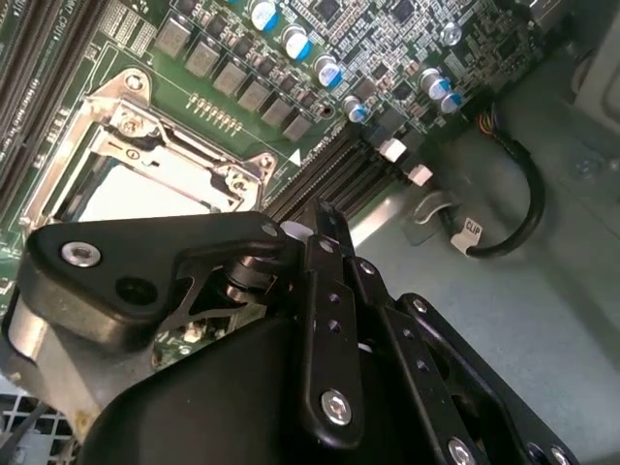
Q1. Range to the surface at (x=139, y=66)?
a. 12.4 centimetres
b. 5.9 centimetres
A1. a

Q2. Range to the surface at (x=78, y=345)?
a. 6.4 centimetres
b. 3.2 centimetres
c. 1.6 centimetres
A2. a

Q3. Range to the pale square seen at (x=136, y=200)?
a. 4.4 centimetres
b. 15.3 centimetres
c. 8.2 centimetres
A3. b

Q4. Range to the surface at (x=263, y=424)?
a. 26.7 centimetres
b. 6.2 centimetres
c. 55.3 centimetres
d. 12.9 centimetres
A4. b

